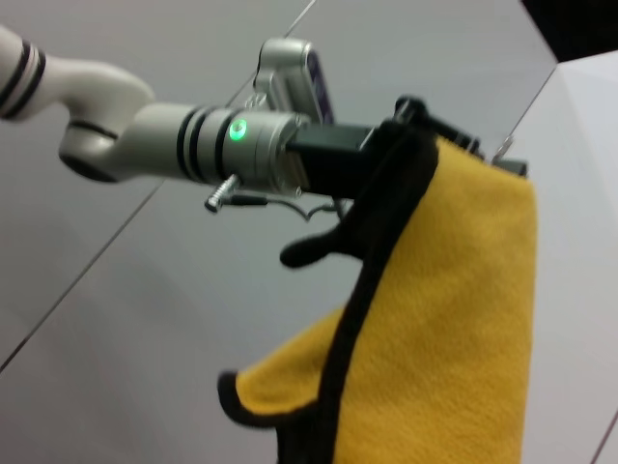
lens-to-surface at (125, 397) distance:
72.4 cm
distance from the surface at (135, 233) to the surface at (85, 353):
15.2 cm
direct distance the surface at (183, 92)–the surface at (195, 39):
6.5 cm
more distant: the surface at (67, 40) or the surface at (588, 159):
The surface at (588, 159)
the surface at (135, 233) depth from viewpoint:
70.5 cm
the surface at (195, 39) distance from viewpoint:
70.9 cm
